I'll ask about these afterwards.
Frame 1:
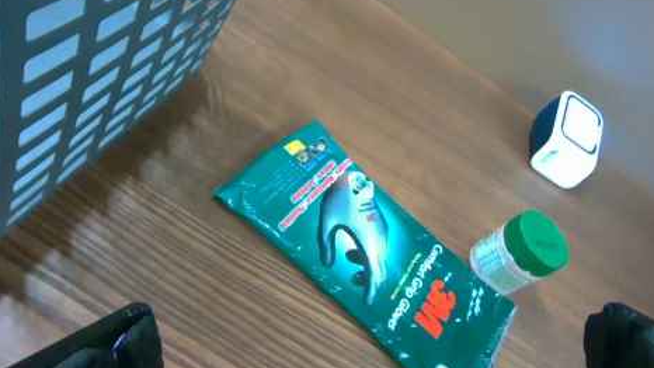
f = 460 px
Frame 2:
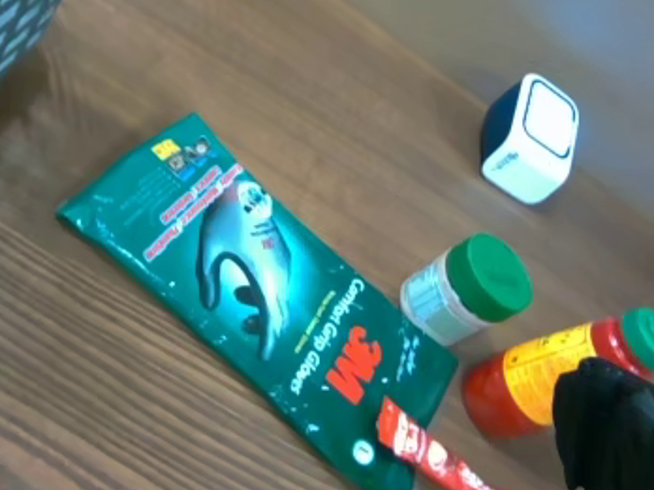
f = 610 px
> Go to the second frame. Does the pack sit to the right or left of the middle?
Left
